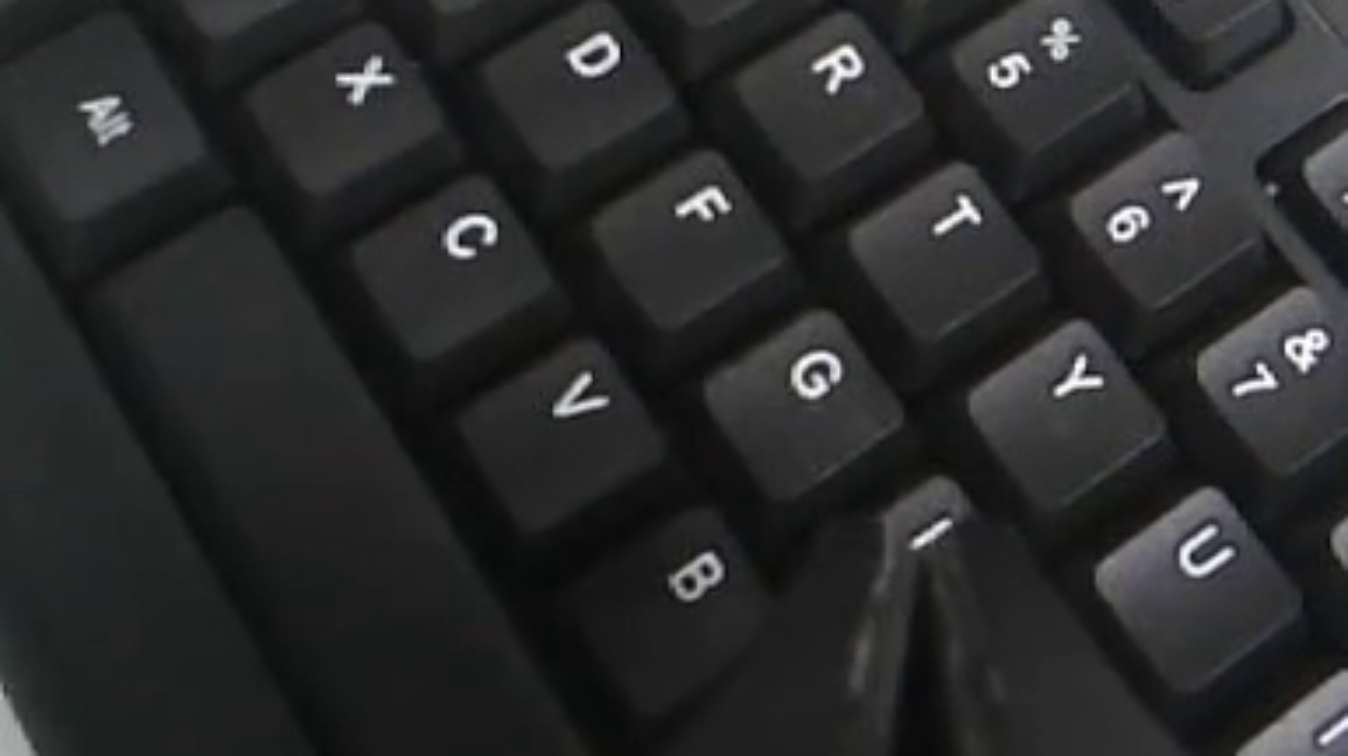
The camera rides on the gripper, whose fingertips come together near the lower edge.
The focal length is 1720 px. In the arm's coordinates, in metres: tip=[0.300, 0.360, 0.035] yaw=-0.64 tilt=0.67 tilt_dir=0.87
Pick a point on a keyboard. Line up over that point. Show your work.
Keyboard: at (603, 40)
Spot straight below the gripper: (888, 749)
Offset right in the image ≈ -0.028 m
Offset up in the image ≈ 0.065 m
Image right, in the arm's axes = (cos(yaw), sin(yaw)) = (cos(-0.64), sin(-0.64)) = (0.802, -0.597)
Image up, in the arm's axes = (-sin(yaw), cos(yaw)) = (0.597, 0.802)
Move = offset right · image right + offset up · image up = -0.028 · (0.802, -0.597) + 0.065 · (0.597, 0.802) = (0.016, 0.069) m
Goal = tip + move = (0.300, 0.360) + (0.016, 0.069) = (0.316, 0.429) m
Distance to move = √(0.016² + 0.069²) = 0.071 m
Lined up already (within 0.02 m)? 0.071 ≥ 0.02, so no
